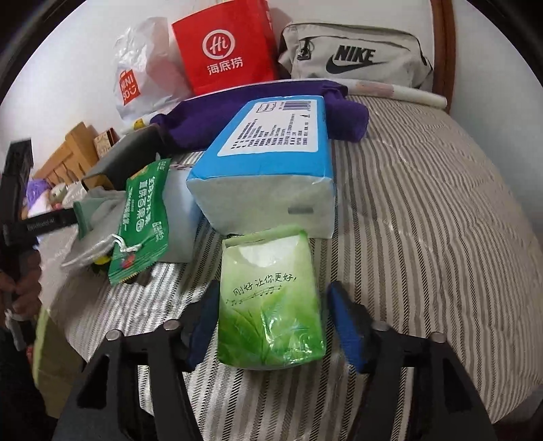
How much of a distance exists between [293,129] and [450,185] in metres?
0.18

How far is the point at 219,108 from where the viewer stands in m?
0.38

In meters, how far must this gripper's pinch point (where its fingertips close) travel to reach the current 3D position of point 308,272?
0.03

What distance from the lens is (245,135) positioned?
0.456 ft

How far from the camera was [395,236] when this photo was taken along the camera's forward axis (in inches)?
5.35

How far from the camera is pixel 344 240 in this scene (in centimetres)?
14.1

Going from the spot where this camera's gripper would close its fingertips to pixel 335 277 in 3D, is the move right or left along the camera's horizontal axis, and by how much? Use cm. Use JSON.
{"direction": "right", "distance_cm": 3.6}

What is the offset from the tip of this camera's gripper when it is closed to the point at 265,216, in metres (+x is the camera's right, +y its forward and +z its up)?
(-0.008, 0.004, 0.045)

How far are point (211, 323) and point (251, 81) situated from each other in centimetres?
52.9

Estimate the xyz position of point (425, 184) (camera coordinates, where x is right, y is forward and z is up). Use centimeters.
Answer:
(14.9, 16.6, 4.6)

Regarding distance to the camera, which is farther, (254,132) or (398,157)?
(398,157)

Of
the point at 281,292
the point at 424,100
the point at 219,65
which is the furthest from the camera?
the point at 219,65

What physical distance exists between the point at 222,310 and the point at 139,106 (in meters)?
0.62

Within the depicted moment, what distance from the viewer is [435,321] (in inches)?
3.68

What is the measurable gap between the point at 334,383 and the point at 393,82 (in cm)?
51.8

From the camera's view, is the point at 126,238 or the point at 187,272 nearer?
the point at 126,238

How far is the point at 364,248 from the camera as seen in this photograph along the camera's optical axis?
0.14 meters

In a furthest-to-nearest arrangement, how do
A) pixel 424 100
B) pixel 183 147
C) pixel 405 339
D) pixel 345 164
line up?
pixel 424 100
pixel 183 147
pixel 345 164
pixel 405 339

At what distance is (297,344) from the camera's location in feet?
0.28

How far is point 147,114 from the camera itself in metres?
0.44

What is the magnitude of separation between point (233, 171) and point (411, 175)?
17.6 cm

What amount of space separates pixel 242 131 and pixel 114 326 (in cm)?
19.1

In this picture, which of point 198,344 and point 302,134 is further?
point 302,134

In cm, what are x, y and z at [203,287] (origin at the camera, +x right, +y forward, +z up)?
(-5.1, 13.6, -4.0)

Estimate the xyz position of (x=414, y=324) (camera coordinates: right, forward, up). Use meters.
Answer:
(0.084, 0.097, -0.057)

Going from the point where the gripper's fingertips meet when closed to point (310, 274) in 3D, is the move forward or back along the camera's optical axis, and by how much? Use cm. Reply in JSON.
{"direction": "back", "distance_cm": 2.5}

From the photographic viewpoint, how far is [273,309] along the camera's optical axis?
3.74 inches
